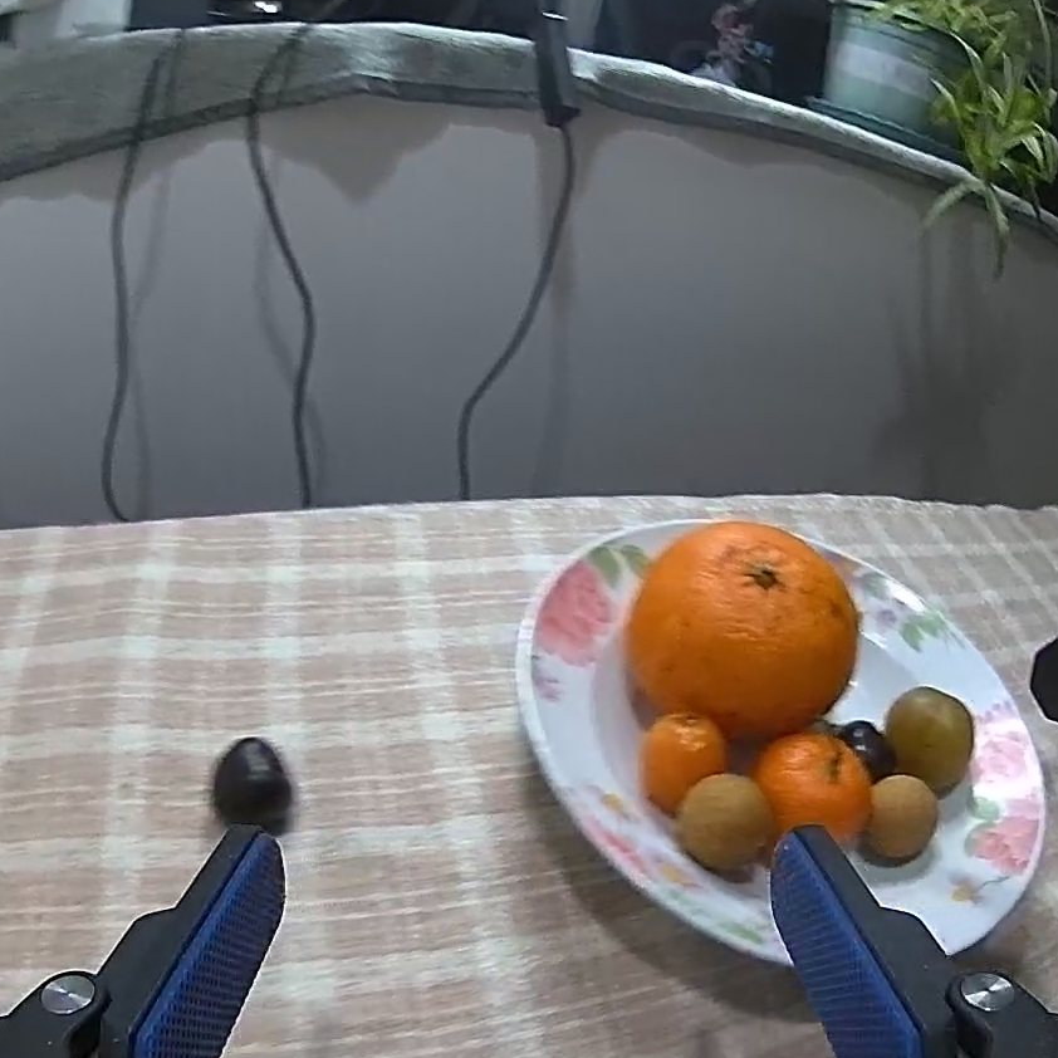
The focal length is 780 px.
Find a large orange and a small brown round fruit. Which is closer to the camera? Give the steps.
Large orange: at (741, 626), depth ≈ 20.6 cm
Small brown round fruit: at (728, 818), depth ≈ 18.4 cm
Comparison: 18.4 < 20.6
Answer: small brown round fruit
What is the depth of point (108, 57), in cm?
27.1
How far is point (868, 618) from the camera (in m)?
0.273
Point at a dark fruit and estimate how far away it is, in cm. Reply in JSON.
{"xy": [253, 784], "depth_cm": 18.9}
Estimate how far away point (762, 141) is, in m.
0.400
